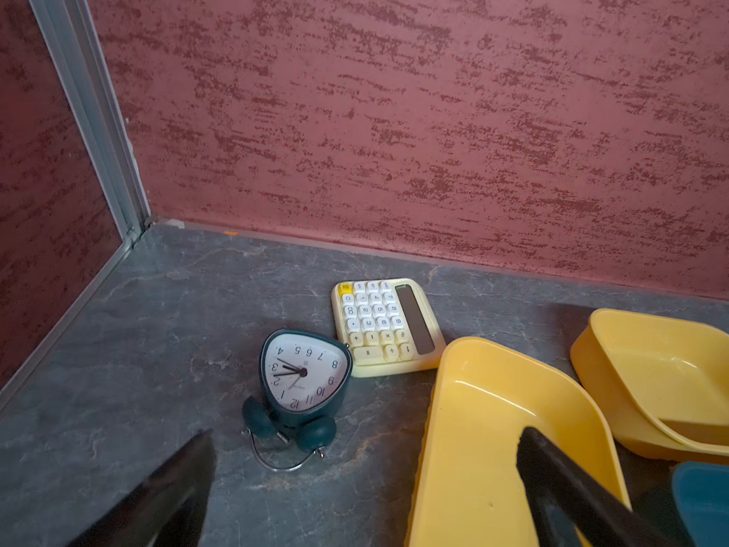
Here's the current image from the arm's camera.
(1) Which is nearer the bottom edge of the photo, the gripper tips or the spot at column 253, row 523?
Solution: the spot at column 253, row 523
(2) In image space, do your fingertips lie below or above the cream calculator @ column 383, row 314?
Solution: below
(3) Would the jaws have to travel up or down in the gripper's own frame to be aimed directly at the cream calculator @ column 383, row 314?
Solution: down
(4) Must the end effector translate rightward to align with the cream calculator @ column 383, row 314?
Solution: yep
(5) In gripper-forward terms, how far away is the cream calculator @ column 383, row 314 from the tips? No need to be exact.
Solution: 10 in
